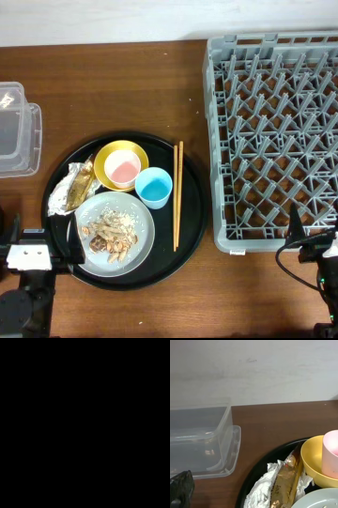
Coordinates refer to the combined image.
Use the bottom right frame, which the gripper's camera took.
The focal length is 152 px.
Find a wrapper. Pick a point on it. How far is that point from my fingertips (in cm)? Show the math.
Where the fingertips would meet: pixel (267, 478), depth ≈ 9.5 cm
Wrapper: pixel (277, 480), depth ≈ 26.0 cm
Ahead = object depth − fingertip depth = 26.0 − 9.5 = 16.5 cm
Right of the fingertips ≈ 1.6 cm
Down from the fingertips ≈ 6.2 cm
Straight-line distance = √(ahead² + right² + down²) = √(16.5² + 1.6² + 6.2²) = 17.7 cm
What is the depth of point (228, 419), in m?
0.342
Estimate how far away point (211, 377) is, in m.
0.567
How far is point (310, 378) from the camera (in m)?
0.584
